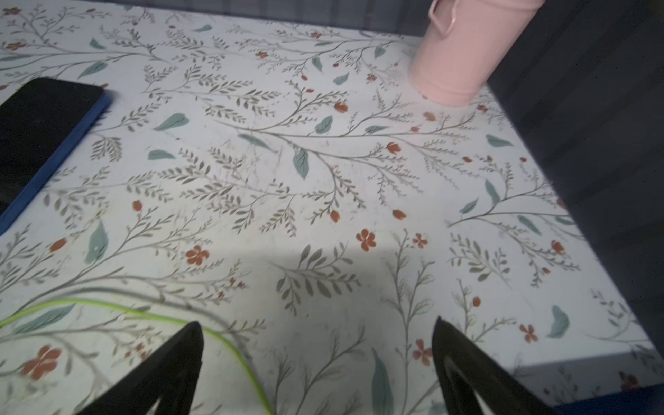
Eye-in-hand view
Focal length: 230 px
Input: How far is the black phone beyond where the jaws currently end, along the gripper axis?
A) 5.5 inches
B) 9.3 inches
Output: A)
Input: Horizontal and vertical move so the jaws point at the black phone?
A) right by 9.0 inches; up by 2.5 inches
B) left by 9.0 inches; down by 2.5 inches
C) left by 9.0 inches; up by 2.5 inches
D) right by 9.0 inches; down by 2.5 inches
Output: C)
